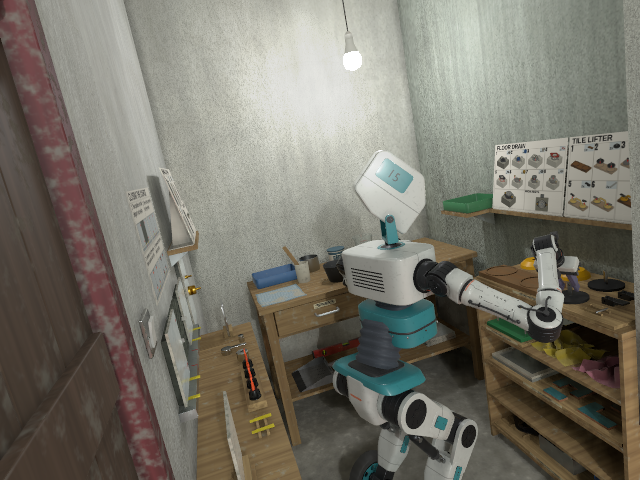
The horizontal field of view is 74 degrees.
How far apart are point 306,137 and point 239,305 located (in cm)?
113.8

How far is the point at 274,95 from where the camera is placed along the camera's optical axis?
2544 mm

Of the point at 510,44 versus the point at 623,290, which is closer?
the point at 623,290

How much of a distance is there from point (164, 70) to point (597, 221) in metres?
2.234

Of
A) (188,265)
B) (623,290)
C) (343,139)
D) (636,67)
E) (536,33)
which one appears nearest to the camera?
(636,67)

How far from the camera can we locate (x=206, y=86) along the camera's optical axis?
243.6 centimetres

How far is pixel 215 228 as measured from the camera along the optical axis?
2.565 m

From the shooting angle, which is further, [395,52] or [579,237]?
[395,52]

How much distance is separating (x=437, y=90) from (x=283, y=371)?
1805mm

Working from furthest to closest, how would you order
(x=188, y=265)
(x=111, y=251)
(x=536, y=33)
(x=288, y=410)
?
(x=188, y=265)
(x=288, y=410)
(x=536, y=33)
(x=111, y=251)

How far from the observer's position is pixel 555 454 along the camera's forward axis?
1.743 meters

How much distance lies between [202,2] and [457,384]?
266.7cm

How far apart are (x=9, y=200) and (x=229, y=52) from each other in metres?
2.236

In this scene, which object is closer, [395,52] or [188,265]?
[188,265]

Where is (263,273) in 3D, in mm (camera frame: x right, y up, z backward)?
(-351, -208, -2618)

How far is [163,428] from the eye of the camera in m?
0.851

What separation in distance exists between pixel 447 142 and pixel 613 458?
1696 mm

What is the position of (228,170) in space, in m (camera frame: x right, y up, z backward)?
(-0.550, 0.418, -2.536)

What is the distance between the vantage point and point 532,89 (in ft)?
5.881

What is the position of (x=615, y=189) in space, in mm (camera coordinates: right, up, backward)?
(1007, 172, -1438)

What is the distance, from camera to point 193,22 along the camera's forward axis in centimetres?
237.0

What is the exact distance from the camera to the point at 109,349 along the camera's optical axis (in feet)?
2.139

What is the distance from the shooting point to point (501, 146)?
6.468 feet
